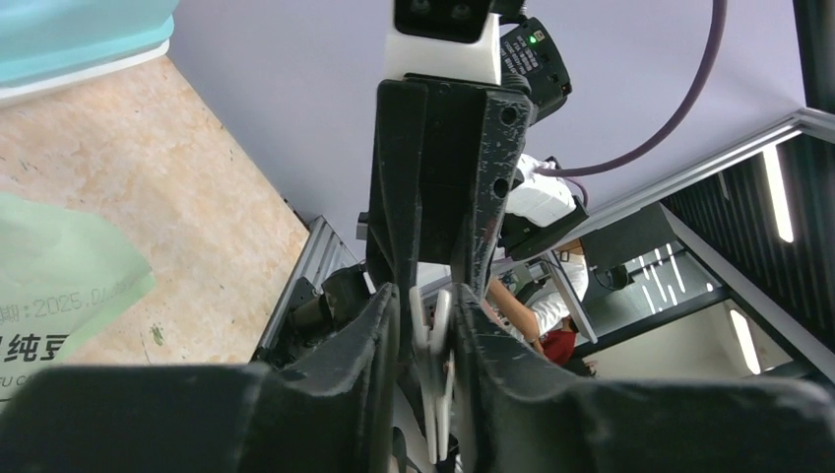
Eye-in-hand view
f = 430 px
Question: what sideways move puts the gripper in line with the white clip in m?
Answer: right by 0.003m

